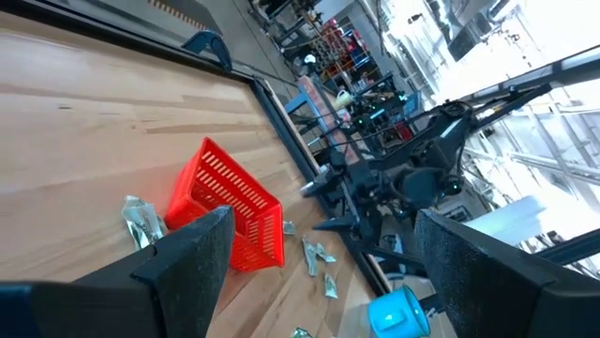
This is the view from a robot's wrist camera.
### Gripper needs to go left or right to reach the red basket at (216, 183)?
Left

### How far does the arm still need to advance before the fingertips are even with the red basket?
0.278 m

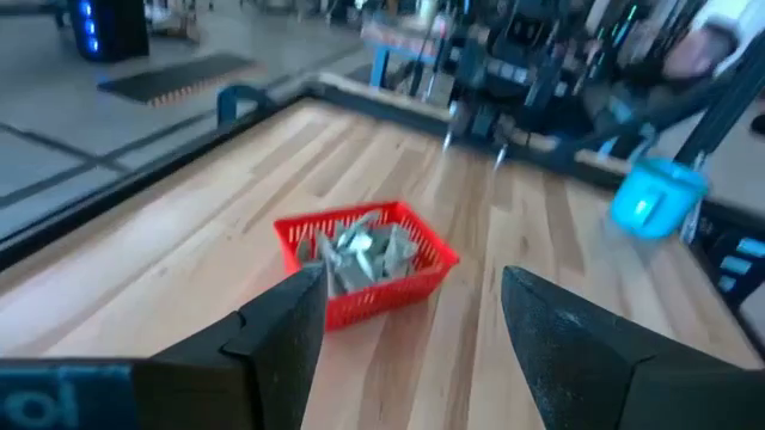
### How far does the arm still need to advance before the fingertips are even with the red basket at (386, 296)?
0.212 m

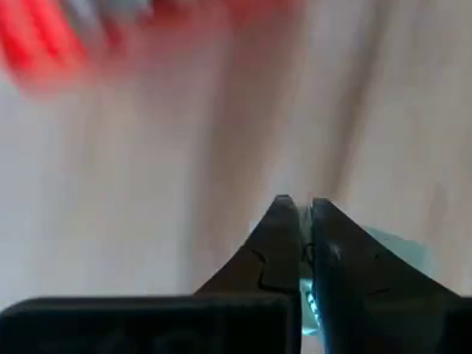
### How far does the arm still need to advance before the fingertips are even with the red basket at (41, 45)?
0.092 m

